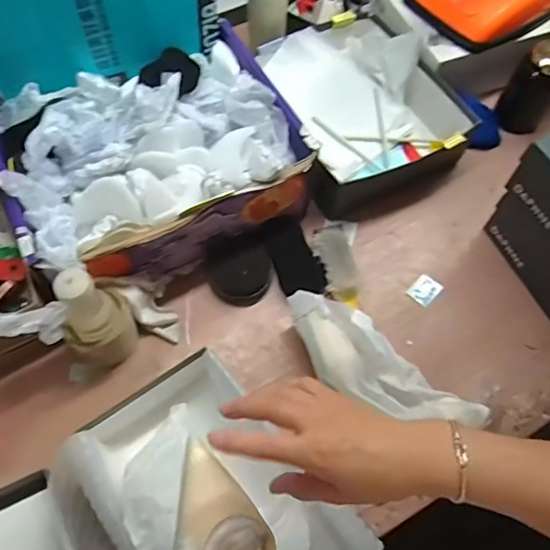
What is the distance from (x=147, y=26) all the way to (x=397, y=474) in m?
0.65

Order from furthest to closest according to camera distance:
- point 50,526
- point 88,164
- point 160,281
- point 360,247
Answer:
point 360,247 → point 160,281 → point 88,164 → point 50,526

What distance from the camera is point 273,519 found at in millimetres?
559

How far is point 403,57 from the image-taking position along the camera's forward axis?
0.83 metres

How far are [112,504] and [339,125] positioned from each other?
65.4cm

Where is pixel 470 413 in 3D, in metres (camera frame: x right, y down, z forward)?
(0.222, 0.158, 0.609)

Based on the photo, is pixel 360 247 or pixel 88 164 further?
pixel 360 247

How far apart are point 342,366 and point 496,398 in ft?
0.71

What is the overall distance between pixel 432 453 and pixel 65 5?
2.180ft

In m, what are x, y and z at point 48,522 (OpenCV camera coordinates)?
(-0.262, 0.286, 0.585)

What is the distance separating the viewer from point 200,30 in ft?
2.53

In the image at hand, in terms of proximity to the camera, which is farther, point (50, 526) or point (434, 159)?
point (434, 159)

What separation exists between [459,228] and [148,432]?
52.6 centimetres

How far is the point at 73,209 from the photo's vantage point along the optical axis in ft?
2.13

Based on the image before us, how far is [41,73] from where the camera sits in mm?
711

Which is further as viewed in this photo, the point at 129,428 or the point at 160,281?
the point at 160,281

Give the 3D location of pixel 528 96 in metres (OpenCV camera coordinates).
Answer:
(0.412, -0.291, 0.871)

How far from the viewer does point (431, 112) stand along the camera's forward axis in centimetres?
86.2

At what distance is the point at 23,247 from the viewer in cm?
60.5

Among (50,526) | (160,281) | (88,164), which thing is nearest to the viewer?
(50,526)

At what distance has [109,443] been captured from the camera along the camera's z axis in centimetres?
62.0

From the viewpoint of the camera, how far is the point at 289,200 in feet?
2.46

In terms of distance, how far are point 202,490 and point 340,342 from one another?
277 millimetres
